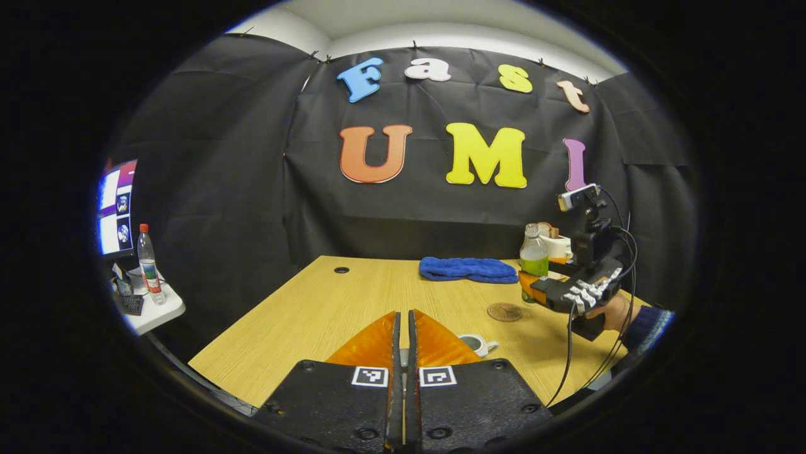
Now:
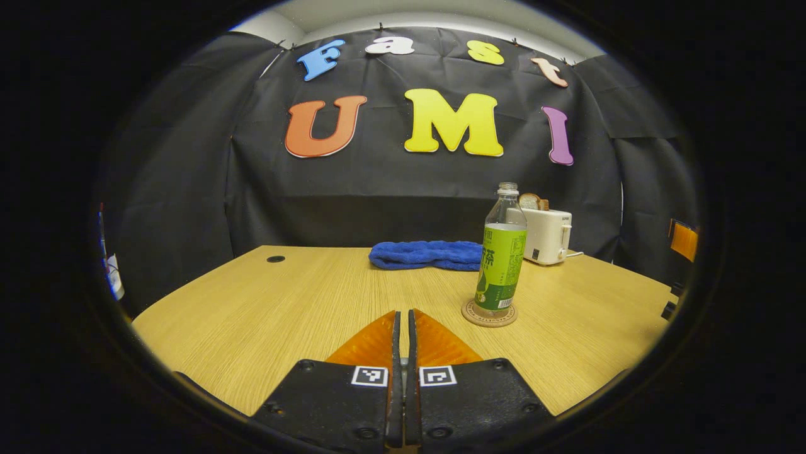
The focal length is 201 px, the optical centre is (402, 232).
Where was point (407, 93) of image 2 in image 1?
[448, 127]
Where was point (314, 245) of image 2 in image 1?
[368, 257]
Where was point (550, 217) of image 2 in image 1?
[557, 245]
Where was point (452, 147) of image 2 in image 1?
[485, 180]
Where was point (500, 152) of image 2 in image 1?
[524, 184]
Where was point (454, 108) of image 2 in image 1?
[488, 143]
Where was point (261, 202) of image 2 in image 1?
[319, 219]
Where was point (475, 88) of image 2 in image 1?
[506, 121]
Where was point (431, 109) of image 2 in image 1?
[469, 144]
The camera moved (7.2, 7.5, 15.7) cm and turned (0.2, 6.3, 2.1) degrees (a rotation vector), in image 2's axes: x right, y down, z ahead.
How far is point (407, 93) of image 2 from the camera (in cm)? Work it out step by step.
Same point in image 1: (448, 127)
Lens distortion: too large to triangulate
Estimated depth ≈ 56.0 cm
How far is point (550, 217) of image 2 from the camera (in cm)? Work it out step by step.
Same point in image 1: (557, 245)
Lens distortion: too large to triangulate
Estimated depth ≈ 39.3 cm
